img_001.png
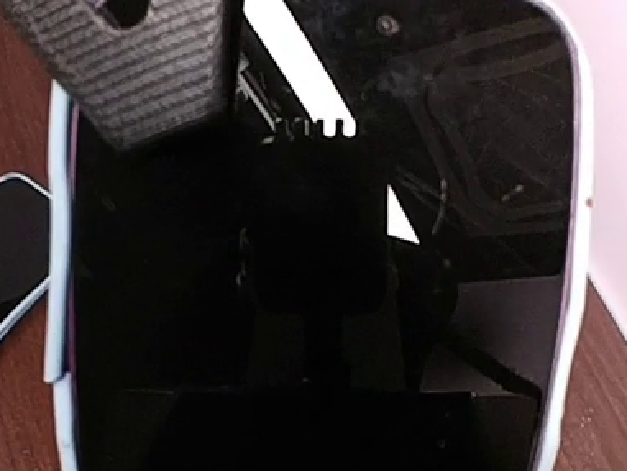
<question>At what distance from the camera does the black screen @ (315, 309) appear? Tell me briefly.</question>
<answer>That's 7.3 cm.</answer>
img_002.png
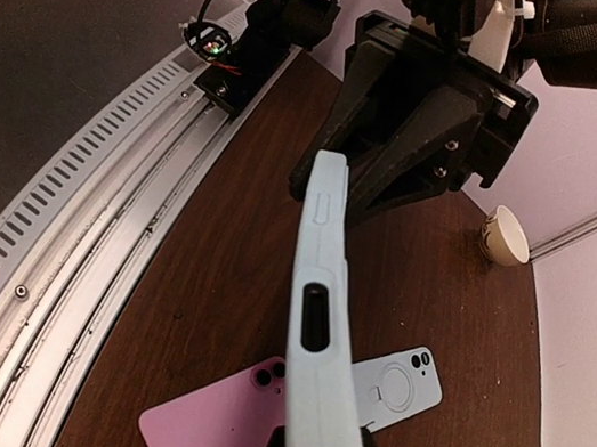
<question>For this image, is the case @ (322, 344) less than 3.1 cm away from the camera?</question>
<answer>no</answer>
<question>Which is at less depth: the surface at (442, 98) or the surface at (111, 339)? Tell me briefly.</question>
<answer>The surface at (442, 98) is nearer the lens.</answer>
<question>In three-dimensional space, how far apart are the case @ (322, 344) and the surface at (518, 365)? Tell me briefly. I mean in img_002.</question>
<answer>approx 68.3 cm</answer>
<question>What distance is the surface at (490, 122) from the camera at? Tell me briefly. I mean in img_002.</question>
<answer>16.7 cm or so.</answer>
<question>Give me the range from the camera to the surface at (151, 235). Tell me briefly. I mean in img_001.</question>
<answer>Roughly 7.2 cm.</answer>
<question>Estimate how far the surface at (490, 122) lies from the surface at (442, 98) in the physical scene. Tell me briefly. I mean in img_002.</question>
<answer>Close to 3.7 cm.</answer>
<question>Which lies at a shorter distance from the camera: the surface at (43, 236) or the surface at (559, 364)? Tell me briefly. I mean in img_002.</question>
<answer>The nearer one is the surface at (43, 236).</answer>
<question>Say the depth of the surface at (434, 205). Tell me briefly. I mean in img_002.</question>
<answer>Looks like 62.8 cm.</answer>
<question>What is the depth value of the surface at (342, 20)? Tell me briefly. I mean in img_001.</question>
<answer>The camera is 7.1 cm from the surface at (342, 20).</answer>
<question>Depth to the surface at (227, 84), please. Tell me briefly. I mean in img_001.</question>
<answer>Roughly 6.8 cm from the viewpoint.</answer>
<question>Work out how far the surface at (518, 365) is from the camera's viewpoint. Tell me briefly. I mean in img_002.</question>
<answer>58.0 cm, roughly.</answer>
